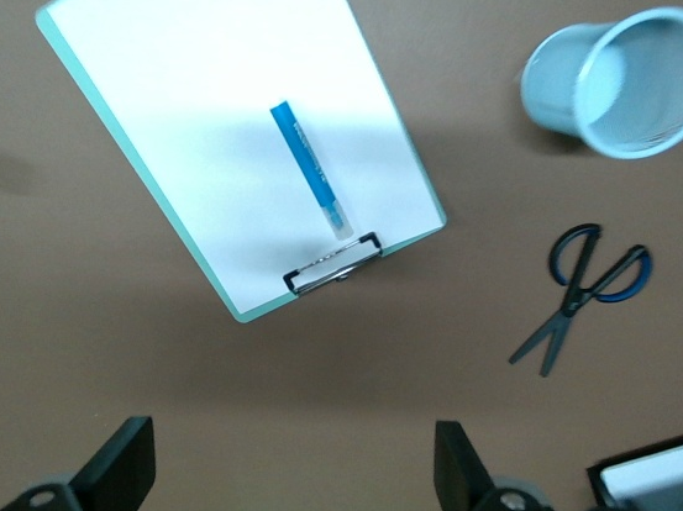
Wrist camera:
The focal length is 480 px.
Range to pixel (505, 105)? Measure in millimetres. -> 400
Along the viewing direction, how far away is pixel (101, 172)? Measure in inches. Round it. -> 16
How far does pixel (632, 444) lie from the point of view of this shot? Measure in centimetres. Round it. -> 53
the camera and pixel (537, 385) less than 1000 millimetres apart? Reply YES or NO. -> YES
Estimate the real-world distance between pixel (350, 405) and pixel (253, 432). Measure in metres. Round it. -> 0.11
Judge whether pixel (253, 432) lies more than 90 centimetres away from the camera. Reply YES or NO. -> NO
